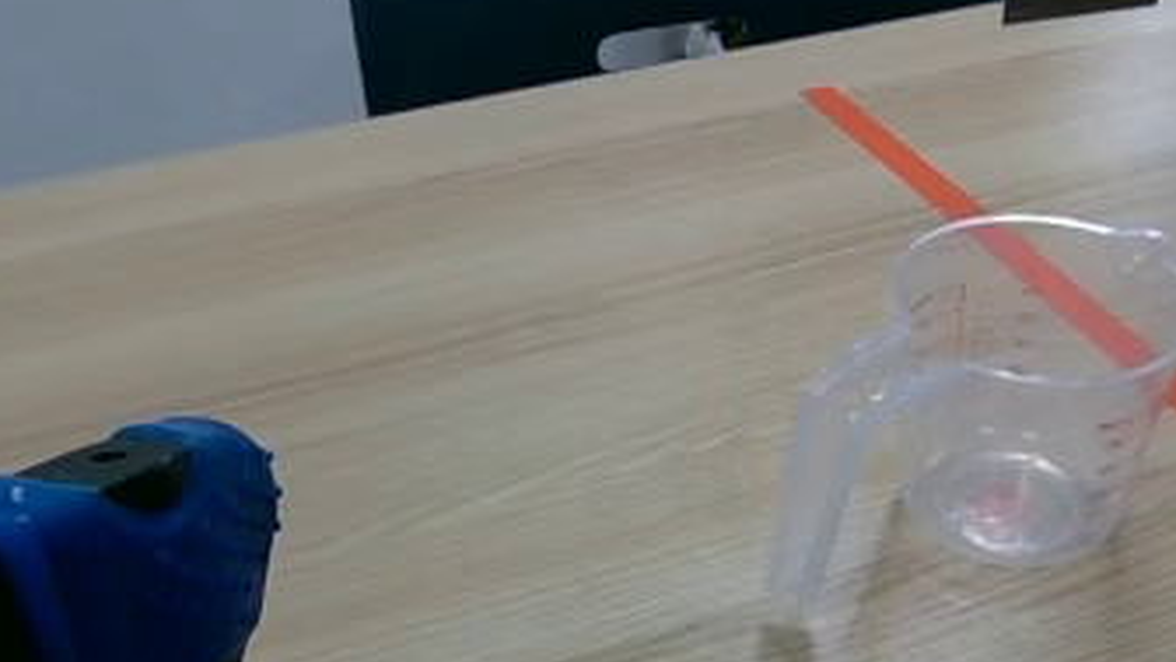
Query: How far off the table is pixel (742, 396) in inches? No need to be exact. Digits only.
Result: 0
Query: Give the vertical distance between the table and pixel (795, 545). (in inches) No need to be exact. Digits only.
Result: 1
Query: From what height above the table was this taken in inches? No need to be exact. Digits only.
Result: 12
